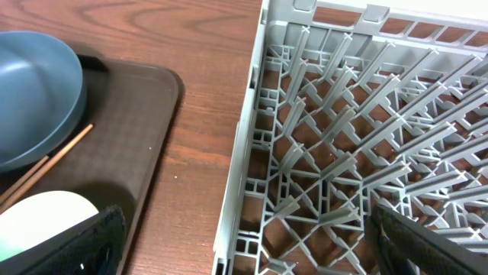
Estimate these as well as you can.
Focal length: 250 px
the chopstick at pixel (23,189) horizontal offset from tool tip	left: 26.1 centimeters
the black tray at pixel (104,171) left-right relation to gripper	left
forward end effector travel left to the black tray at pixel (104,171)	19.2 centimeters
the chopstick at pixel (23,189) along-axis offset from the gripper tips	16.6 centimeters
